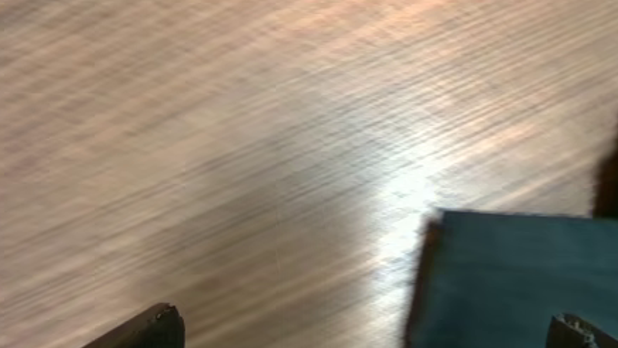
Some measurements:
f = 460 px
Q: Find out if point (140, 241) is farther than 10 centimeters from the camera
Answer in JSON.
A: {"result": true}
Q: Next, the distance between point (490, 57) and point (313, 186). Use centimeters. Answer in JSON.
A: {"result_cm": 9}
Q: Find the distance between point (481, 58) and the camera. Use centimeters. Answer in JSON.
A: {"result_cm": 18}
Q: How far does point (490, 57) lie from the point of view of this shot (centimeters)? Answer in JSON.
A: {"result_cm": 18}
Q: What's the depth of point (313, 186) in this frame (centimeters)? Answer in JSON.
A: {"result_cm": 18}
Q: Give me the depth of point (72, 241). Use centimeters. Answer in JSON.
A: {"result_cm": 18}
